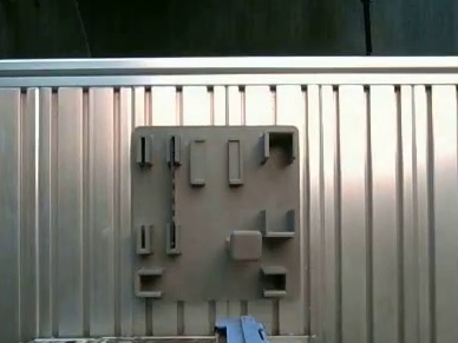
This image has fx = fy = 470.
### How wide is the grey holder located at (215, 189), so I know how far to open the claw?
Something like 20.4 centimetres.

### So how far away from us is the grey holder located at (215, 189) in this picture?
About 57.9 centimetres.

